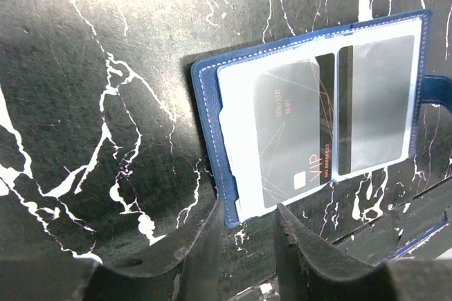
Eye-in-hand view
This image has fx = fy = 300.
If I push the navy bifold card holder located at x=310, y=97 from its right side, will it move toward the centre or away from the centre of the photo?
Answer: toward the centre
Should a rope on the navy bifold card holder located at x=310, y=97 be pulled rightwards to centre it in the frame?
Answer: no
